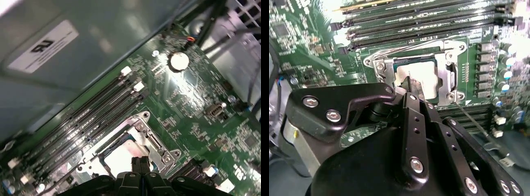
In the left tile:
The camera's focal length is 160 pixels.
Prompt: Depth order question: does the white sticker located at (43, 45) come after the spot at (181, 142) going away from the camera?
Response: nope

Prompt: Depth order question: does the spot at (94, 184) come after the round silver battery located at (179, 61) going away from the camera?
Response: nope

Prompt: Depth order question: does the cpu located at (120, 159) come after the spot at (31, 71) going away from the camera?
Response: yep

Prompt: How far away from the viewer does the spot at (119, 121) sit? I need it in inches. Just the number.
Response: 7.0

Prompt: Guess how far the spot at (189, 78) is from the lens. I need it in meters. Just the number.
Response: 0.183

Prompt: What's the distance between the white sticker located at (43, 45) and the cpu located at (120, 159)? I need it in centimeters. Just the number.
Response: 13.8

